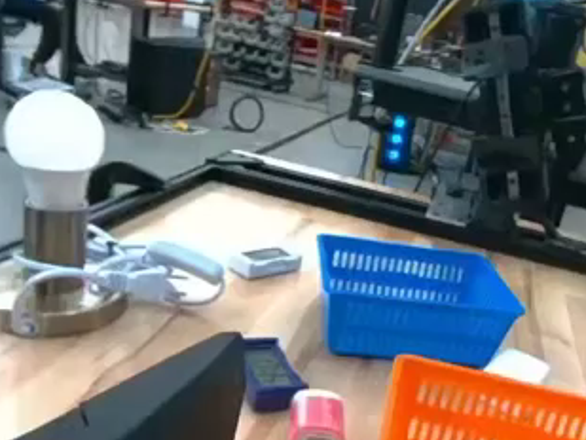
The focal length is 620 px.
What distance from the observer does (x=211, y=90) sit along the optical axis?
4804mm

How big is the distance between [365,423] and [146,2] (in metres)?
4.784

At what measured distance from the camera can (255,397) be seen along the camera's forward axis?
377mm

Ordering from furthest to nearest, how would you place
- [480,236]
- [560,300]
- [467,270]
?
[480,236], [560,300], [467,270]

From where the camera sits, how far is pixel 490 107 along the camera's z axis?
545 mm

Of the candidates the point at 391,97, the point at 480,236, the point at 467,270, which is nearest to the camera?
the point at 467,270

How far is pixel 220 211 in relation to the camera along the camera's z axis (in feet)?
2.341

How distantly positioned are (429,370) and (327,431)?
6.5 cm

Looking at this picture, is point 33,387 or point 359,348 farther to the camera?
point 359,348

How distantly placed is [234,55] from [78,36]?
41.58 inches

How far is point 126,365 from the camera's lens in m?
0.410

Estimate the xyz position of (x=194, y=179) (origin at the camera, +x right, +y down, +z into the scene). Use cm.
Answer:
(-11.6, -4.8, 77.0)

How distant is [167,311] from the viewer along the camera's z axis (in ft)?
1.579

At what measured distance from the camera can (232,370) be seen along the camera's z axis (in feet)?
0.329

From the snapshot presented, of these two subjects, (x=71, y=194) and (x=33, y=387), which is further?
(x=71, y=194)

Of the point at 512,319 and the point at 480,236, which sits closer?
the point at 512,319

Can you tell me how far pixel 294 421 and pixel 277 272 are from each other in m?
0.243

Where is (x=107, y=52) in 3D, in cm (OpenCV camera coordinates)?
(-132.9, -121.8, 476.5)

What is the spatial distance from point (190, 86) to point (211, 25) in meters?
0.481

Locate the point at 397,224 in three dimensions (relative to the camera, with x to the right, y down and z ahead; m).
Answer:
(0.131, 0.006, 0.759)

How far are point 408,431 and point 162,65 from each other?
4.508m

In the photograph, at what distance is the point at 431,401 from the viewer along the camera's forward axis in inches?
13.25

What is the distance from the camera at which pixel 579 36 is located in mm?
584
